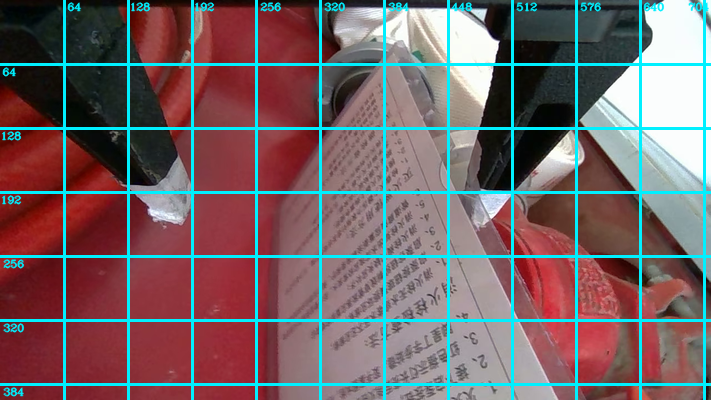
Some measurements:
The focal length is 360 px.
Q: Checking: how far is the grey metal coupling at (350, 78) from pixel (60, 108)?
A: 24.4 centimetres.
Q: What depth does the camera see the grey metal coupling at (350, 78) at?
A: 29.7 centimetres.
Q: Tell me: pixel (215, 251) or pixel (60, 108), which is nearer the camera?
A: Pixel (60, 108).
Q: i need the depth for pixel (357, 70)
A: 29.5 centimetres.
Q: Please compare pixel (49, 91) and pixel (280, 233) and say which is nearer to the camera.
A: Pixel (49, 91).
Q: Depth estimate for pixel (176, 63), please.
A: 19.7 centimetres.
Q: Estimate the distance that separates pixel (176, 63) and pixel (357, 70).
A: 14.4 centimetres.
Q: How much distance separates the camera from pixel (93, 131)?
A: 8.2 centimetres.
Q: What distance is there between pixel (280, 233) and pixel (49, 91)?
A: 16.0 centimetres.
